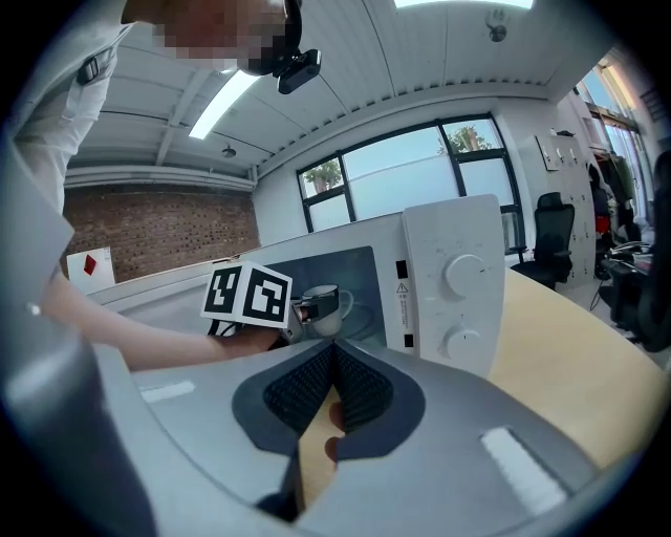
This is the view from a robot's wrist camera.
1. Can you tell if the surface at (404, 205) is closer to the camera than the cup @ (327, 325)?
no
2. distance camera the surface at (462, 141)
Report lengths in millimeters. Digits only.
1596
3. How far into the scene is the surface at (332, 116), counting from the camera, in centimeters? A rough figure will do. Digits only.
190
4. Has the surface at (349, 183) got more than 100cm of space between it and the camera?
yes
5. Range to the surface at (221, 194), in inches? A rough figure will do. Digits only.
101
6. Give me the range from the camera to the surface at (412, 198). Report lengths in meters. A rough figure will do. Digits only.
2.14
